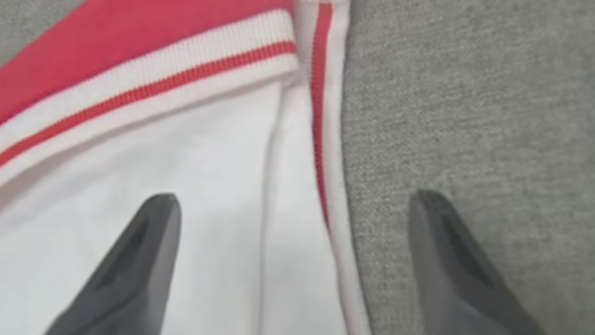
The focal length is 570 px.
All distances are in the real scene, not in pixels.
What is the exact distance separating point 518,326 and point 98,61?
107 mm

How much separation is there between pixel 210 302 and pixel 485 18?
0.257 ft

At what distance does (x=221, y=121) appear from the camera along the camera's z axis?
0.127 m

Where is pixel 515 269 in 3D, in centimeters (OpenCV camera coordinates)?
(3.6, 1.7, 9.7)

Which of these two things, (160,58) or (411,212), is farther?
(160,58)

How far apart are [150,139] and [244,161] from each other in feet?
0.089

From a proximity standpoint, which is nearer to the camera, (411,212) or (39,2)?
(411,212)

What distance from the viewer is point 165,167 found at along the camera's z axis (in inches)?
5.18

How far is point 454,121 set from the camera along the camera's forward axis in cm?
10.8

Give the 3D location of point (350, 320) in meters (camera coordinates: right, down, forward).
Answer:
(0.010, 0.028, 0.108)

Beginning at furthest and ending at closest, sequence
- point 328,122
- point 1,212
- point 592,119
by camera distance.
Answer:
point 1,212, point 328,122, point 592,119

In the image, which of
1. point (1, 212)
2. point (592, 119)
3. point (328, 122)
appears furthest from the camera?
point (1, 212)

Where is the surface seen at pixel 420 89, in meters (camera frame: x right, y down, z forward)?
(0.024, -0.015, 0.112)

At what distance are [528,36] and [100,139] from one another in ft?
0.331

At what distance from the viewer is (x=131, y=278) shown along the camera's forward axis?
83 millimetres

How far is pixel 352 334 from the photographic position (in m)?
0.107

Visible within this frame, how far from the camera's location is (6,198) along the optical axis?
153 mm

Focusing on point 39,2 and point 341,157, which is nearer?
point 341,157

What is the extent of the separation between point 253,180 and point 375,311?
3.6 centimetres

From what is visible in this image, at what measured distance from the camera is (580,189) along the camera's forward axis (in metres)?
0.095

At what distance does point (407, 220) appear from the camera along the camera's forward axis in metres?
0.104

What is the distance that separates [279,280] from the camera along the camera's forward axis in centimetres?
11.4

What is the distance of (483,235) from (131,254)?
0.193 ft
